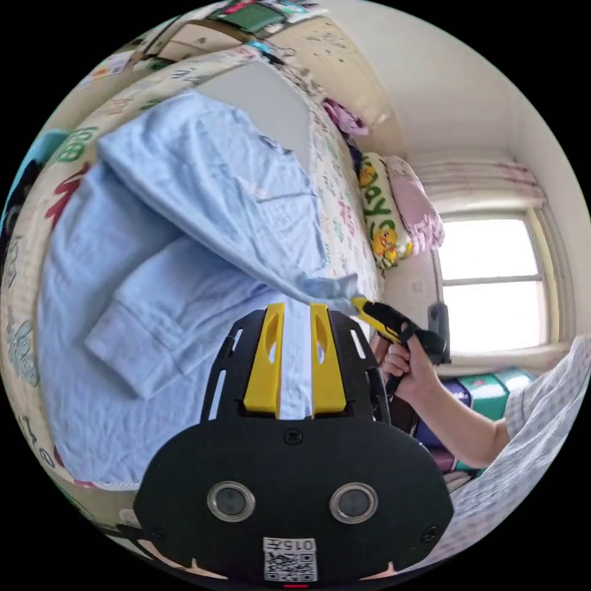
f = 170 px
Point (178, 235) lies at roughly 18 cm from the camera.
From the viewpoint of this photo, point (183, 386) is 16 cm away.
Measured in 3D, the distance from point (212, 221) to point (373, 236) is 117 cm.
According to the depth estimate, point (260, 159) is 30 cm from the camera.
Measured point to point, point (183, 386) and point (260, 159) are 44 cm apart.
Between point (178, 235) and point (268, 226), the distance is 18 cm.
